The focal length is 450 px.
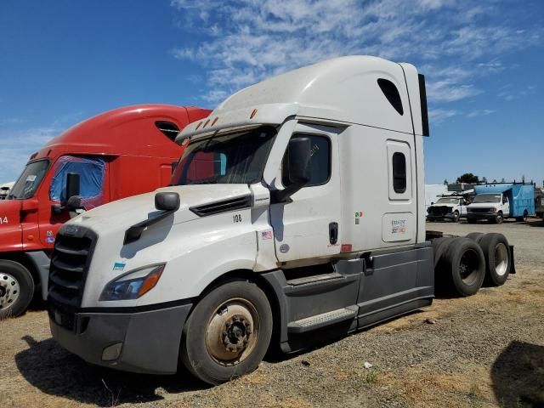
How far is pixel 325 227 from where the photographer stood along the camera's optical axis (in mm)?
5227

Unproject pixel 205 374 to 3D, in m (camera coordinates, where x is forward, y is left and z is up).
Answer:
(4.04, 0.61, -1.55)

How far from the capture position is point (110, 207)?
464 cm

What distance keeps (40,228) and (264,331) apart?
4.64 metres

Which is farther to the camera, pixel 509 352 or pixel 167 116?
pixel 167 116

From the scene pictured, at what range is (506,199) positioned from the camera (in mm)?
30203

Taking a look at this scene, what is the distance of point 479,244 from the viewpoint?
8672mm

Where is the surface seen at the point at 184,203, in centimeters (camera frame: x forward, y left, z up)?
(423, 83, 0)

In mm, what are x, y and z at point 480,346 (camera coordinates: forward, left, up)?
(5188, -2431, -1658)

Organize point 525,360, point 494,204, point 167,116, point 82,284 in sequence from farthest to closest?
point 494,204 > point 167,116 > point 525,360 > point 82,284

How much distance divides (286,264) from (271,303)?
46 cm

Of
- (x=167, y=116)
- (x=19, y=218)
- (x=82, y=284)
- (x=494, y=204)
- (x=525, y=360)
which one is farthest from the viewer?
(x=494, y=204)

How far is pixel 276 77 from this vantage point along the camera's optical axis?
5.89 metres

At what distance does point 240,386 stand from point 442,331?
2.98 meters

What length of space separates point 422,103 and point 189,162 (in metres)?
3.83

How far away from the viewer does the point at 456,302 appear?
24.5ft

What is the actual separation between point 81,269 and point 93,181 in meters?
4.21

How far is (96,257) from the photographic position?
3.87 metres

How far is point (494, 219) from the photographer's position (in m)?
28.8

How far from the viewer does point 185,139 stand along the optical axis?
5.94 meters

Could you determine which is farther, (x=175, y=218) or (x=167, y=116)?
(x=167, y=116)

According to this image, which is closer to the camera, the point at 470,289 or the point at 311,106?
the point at 311,106

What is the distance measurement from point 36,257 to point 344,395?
17.7ft
